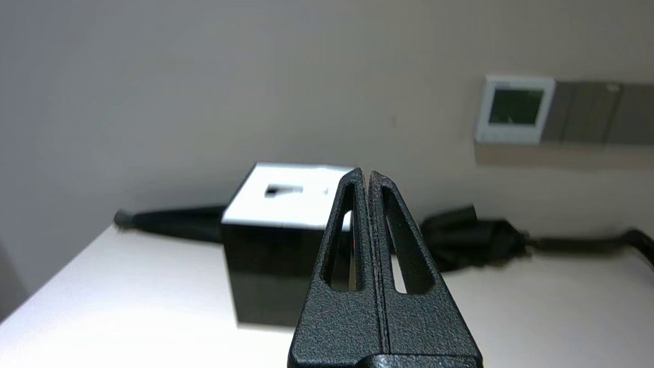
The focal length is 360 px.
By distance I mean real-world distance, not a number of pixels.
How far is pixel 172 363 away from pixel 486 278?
0.412 meters

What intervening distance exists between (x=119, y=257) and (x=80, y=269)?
0.173ft

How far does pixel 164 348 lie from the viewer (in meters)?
0.415

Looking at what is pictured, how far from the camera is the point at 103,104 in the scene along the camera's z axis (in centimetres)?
55.1

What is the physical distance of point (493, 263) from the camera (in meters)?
0.520

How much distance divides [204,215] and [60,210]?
298 mm

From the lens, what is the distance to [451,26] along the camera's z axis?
444 mm

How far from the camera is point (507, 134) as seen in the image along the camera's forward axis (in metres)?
0.482

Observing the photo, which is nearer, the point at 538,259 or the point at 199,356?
the point at 199,356

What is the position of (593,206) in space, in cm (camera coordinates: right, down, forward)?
(40.4, 3.4, 53.2)

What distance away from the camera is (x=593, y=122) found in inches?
18.23

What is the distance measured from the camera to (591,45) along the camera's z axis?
0.434 m

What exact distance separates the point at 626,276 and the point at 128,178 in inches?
30.35

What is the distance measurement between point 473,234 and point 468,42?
250mm

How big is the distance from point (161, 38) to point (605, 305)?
0.678m

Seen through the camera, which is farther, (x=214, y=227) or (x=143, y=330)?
(x=214, y=227)

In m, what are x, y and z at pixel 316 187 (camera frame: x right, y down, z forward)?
(-0.012, 0.005, 0.417)

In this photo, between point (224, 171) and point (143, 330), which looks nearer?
point (143, 330)

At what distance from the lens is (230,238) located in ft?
1.195

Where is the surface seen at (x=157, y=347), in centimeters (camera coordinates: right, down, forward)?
(-19.5, 18.8, 41.7)

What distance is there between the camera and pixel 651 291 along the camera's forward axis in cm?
46.6
